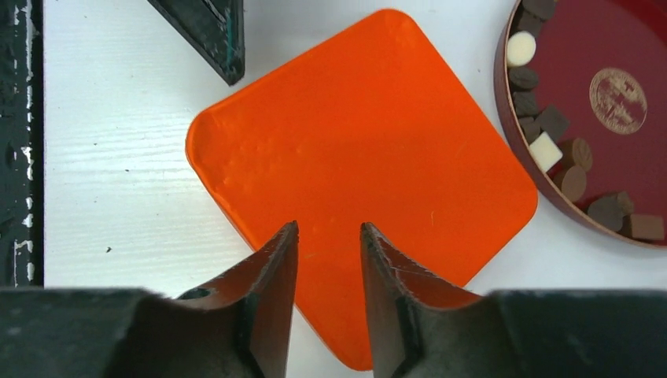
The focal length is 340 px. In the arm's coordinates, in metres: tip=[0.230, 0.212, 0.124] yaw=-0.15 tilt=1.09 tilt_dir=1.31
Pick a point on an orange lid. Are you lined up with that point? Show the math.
Orange lid: at (355, 141)
Spot straight below the gripper: (311, 235)
Gap right in the picture ≈ 0.027 m
Gap up in the picture ≈ 0.060 m
Picture right, in the arm's axes = (cos(yaw), sin(yaw)) = (cos(-0.15), sin(-0.15)) = (0.989, -0.149)
Picture up, in the arm's axes = (-sin(yaw), cos(yaw)) = (0.149, 0.989)
Move = gap right × picture right + gap up × picture up = 0.027 × (0.989, -0.149) + 0.060 × (0.149, 0.989) = (0.036, 0.055) m
Goal = tip + move = (0.230, 0.212) + (0.036, 0.055) = (0.266, 0.267) m
Distance to move = √(0.036² + 0.055²) = 0.066 m
Lined up (within 0.02 m)? 0.066 ≥ 0.02, so no
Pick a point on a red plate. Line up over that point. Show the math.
Red plate: at (603, 37)
Spot straight below the gripper: (311, 235)
Gap right in the picture ≈ 0.315 m
Gap up in the picture ≈ 0.215 m
Picture right, in the arm's axes = (cos(yaw), sin(yaw)) = (cos(-0.15), sin(-0.15)) = (0.989, -0.149)
Picture up, in the arm's axes = (-sin(yaw), cos(yaw)) = (0.149, 0.989)
Move = gap right × picture right + gap up × picture up = 0.315 × (0.989, -0.149) + 0.215 × (0.149, 0.989) = (0.344, 0.166) m
Goal = tip + move = (0.230, 0.212) + (0.344, 0.166) = (0.574, 0.378) m
Distance to move = √(0.344² + 0.166²) = 0.382 m
Lined up already (within 0.02 m)? 0.382 ≥ 0.02, so no
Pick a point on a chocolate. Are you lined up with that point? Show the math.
Chocolate: at (570, 177)
Spot straight below the gripper: (311, 235)
Gap right in the picture ≈ 0.238 m
Gap up in the picture ≈ 0.056 m
Picture right, in the arm's axes = (cos(yaw), sin(yaw)) = (cos(-0.15), sin(-0.15)) = (0.989, -0.149)
Picture up, in the arm's axes = (-sin(yaw), cos(yaw)) = (0.149, 0.989)
Move = gap right × picture right + gap up × picture up = 0.238 × (0.989, -0.149) + 0.056 × (0.149, 0.989) = (0.244, 0.020) m
Goal = tip + move = (0.230, 0.212) + (0.244, 0.020) = (0.474, 0.232) m
Distance to move = √(0.244² + 0.020²) = 0.245 m
Lined up (within 0.02 m)? 0.245 ≥ 0.02, so no
